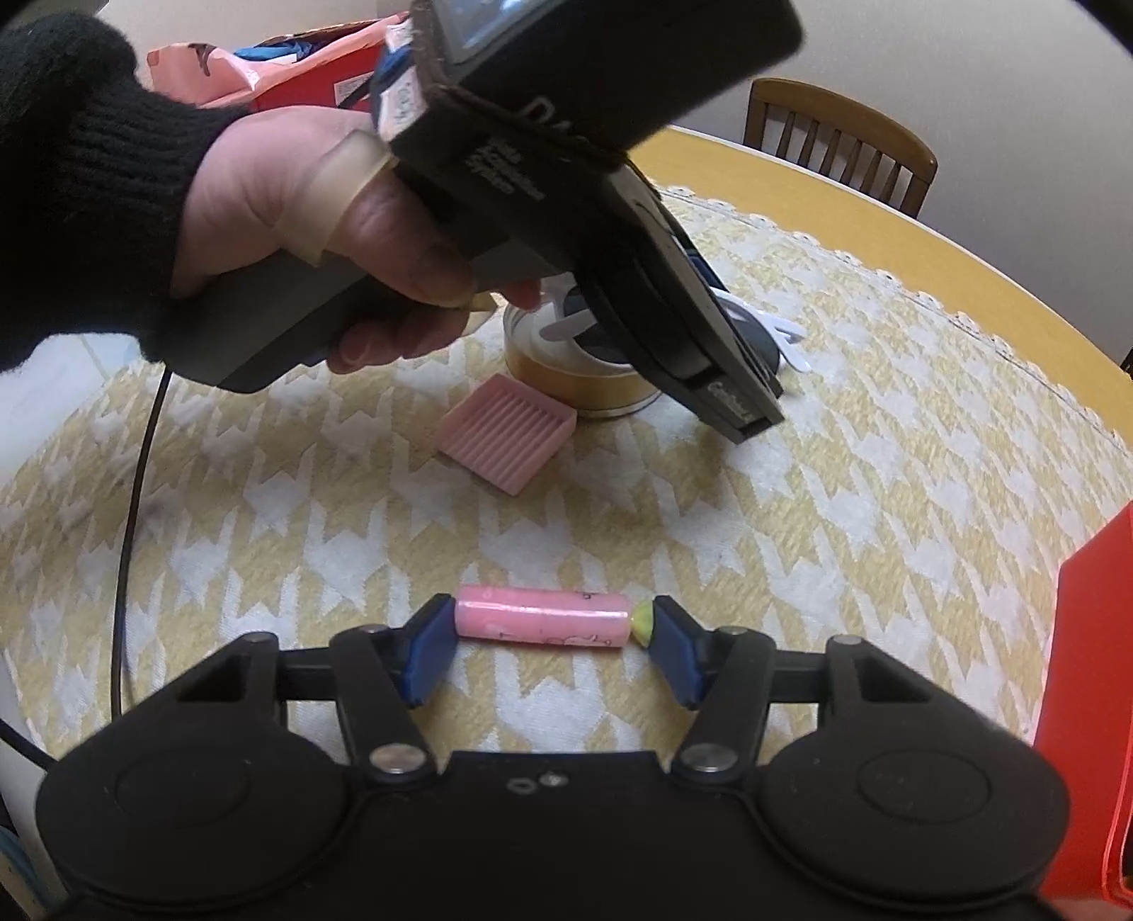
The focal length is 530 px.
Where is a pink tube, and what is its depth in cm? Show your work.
Position in the image: (513, 615)
Endpoints: (541, 643), (545, 590)
Apparent span = sqrt((545 - 541)**2 + (643 - 590)**2) = 53 px
Real span ~ 1.6 cm
Distance = focal length * real span / apparent span = 530 * 1.6 / 53 = 16.0 cm
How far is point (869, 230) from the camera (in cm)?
35.8
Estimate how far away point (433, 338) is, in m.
0.152
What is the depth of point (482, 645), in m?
0.162
